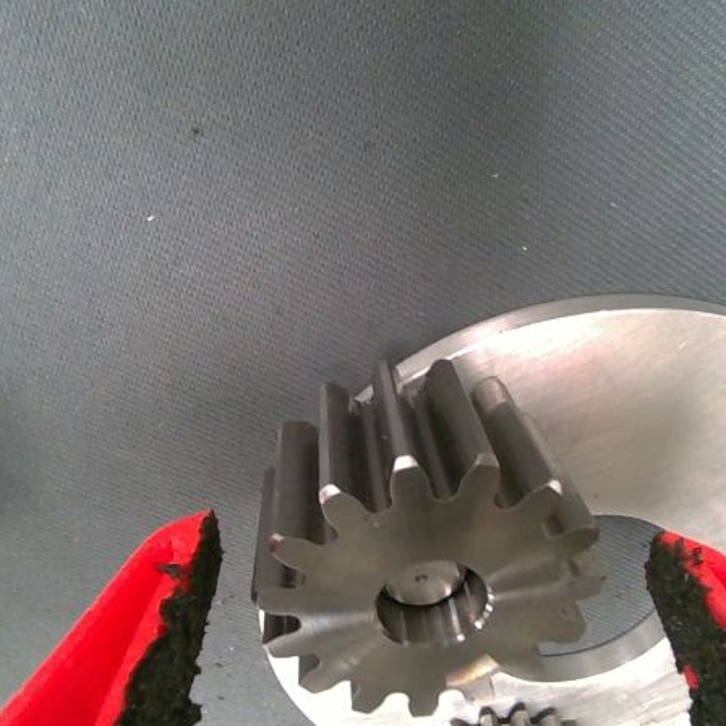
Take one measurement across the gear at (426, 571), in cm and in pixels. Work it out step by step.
True span ≈ 4.7 cm
Endpoints: (371, 399), (464, 691)
Apparent span = √((464 - 371)² + (691 - 399)²) = 306 px
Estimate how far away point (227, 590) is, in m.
0.140
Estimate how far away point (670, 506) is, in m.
0.126
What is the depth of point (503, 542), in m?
0.083
